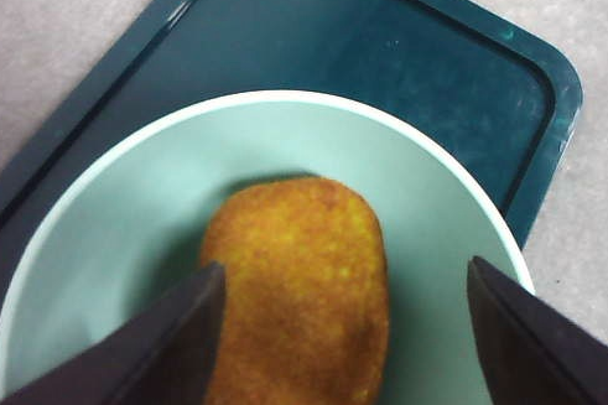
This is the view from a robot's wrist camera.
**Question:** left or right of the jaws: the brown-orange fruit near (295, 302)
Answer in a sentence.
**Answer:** Relative to the end effector, the brown-orange fruit near (295, 302) falls on the left.

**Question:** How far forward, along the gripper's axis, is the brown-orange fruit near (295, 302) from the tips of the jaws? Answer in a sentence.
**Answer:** The approach depth from the fingertips to the brown-orange fruit near (295, 302) is about 0.011 meters.

